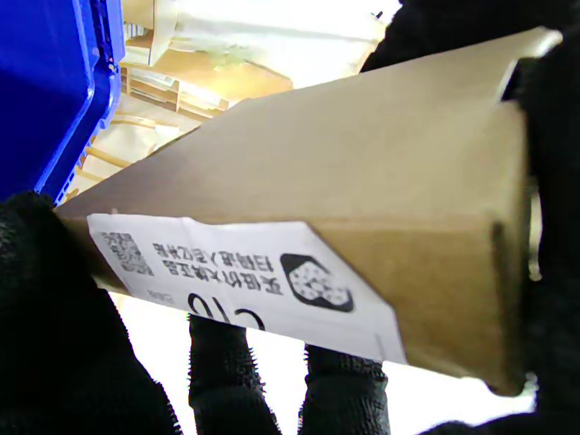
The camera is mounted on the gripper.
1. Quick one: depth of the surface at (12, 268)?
0.081 meters
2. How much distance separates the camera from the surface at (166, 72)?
0.915 meters
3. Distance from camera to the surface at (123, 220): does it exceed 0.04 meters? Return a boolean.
True
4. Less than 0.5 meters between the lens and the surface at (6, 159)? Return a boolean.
True
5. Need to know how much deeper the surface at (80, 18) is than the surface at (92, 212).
0.150 meters
